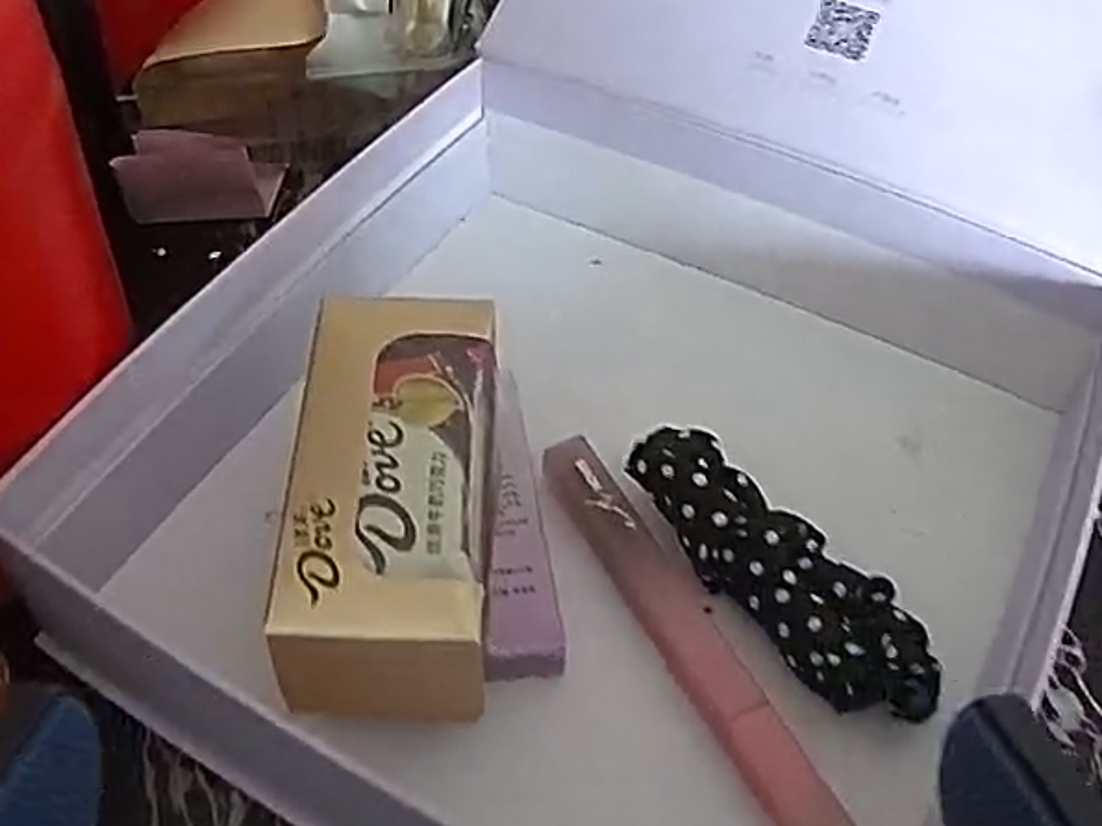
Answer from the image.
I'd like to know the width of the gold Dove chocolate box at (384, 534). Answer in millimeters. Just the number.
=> 44
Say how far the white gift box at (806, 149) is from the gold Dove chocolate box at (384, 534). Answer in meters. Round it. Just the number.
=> 0.18
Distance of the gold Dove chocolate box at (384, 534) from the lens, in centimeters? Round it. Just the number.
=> 24
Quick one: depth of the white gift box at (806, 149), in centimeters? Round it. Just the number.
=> 33
